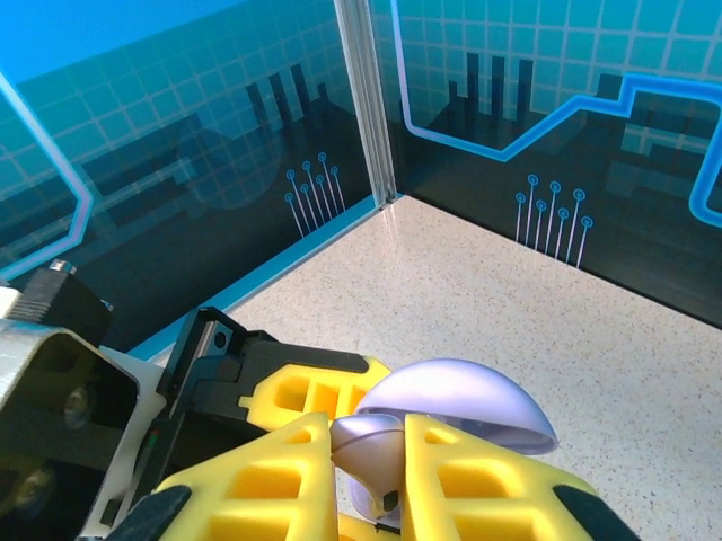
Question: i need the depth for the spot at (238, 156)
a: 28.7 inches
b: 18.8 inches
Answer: a

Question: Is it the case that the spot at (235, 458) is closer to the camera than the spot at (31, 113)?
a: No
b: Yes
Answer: b

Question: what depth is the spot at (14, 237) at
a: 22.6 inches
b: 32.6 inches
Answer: a

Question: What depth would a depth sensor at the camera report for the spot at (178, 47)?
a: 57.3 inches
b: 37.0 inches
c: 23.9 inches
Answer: c

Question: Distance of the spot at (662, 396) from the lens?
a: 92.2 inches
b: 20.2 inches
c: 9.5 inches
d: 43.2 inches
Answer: b

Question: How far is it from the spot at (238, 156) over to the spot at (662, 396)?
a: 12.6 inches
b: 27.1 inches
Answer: b

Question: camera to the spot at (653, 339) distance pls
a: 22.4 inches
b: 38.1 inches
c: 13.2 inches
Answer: a

